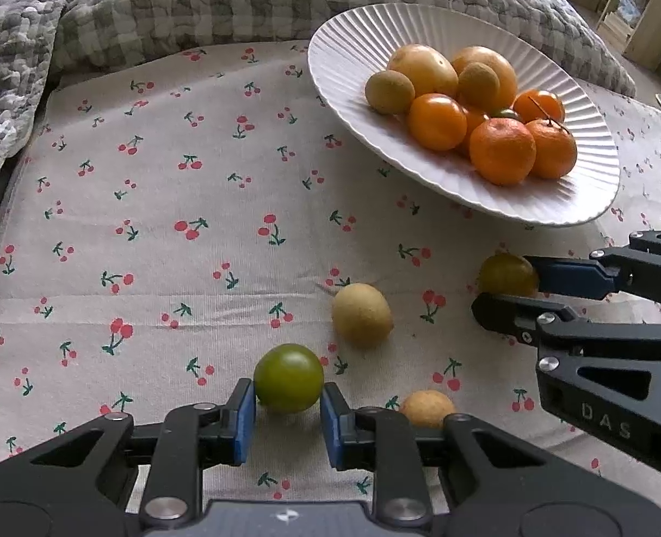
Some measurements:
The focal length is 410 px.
Is the point at (598, 246) or the point at (521, 152) the nearer one?
Answer:
the point at (521, 152)
How do the point at (467, 494) and the point at (437, 206) compare, which is closer to the camera?
Answer:
the point at (467, 494)
distance from camera to the point at (99, 74), in centimeters?
Answer:
25.1 centimeters
Give me the depth of the point at (324, 232). (Unit: centimeters)
Answer:
20.7 centimeters
